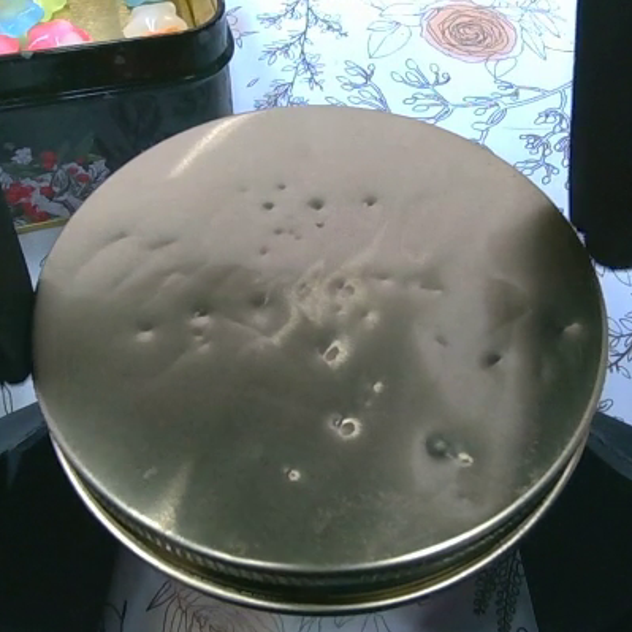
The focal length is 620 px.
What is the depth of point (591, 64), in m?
0.090
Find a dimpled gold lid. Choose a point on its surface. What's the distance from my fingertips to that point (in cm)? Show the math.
Where the fingertips would meet: pixel (317, 372), depth: about 14.9 cm
Dimpled gold lid: pixel (320, 335), depth: about 8.4 cm
Forward = object depth - fingertip depth = 8.4 - 14.9 = -6.5 cm
Right of the fingertips: about 0.1 cm
Down from the fingertips: about -1.3 cm
Total distance = sqrt(forward^2 + right^2 + down^2) = sqrt((-6.5)^2 + 0.1^2 + (-1.3)^2) = 6.6 cm
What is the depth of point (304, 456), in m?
0.074
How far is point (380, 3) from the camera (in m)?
0.248
